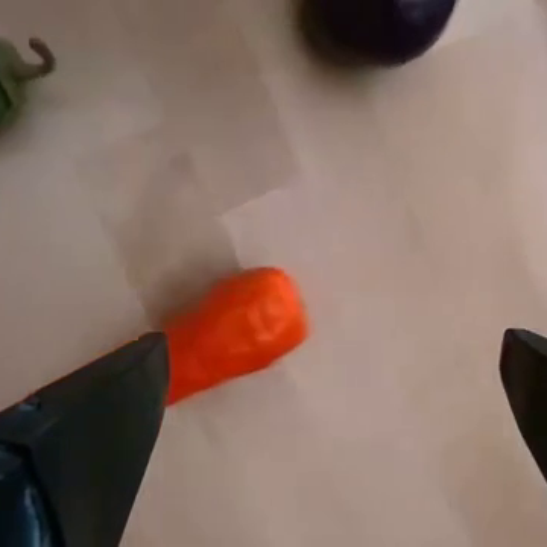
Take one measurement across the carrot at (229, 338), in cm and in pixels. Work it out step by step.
Real size ≈ 3.8 cm
Edges: (210, 289), (244, 374)
Size in pixels = √((244 − 210)² + (374 − 289)²) = 92 px
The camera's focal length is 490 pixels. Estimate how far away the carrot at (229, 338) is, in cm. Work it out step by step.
Depth = focal length × real size ÷ size in pixels = 490 × 3.8 ÷ 92 = 20.2 cm
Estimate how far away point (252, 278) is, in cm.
20.7
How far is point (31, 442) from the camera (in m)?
0.060
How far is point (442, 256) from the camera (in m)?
0.261
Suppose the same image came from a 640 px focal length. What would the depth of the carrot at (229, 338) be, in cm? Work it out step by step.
Depth = focal length × real size ÷ size in pixels = 640 × 3.8 ÷ 92 = 26.4 cm
